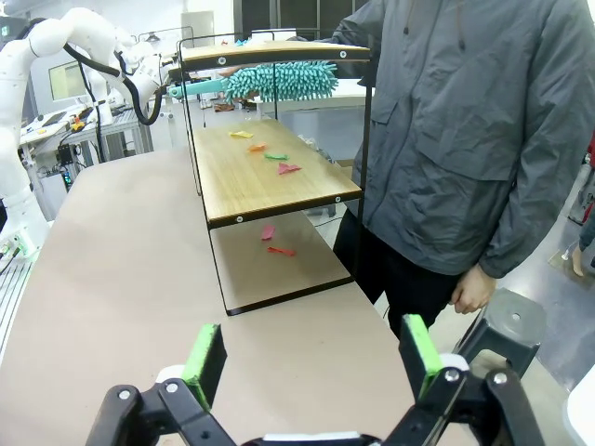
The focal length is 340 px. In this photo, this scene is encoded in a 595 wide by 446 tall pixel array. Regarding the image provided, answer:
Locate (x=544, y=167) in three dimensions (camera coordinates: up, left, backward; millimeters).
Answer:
(84, -328, -355)

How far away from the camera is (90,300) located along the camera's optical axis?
1.584 feet

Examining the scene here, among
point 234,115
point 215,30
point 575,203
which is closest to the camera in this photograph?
point 575,203

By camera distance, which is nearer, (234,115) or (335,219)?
(335,219)

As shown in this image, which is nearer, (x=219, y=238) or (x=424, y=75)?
(x=424, y=75)

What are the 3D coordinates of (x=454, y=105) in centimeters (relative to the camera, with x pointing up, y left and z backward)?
(17.9, -22.4, -42.0)

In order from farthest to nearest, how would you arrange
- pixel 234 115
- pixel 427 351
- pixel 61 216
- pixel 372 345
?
pixel 234 115, pixel 61 216, pixel 372 345, pixel 427 351

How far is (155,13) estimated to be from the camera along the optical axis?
4.575 m

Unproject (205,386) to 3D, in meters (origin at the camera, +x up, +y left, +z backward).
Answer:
(-0.055, 0.032, -0.106)

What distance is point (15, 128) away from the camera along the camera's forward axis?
66.6cm

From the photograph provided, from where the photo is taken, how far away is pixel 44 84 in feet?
11.936

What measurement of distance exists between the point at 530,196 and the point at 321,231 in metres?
1.869

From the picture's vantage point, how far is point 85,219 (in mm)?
700

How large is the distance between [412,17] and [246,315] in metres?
0.539

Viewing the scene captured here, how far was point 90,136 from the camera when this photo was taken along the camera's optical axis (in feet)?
6.293

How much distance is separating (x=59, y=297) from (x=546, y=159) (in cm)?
79.7

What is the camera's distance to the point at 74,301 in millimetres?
479

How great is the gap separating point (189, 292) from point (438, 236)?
0.410 meters

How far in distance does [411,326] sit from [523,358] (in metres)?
1.081

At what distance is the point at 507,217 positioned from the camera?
0.429m

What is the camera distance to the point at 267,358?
0.406 meters

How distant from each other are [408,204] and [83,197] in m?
0.833

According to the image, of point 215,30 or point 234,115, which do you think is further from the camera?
point 215,30
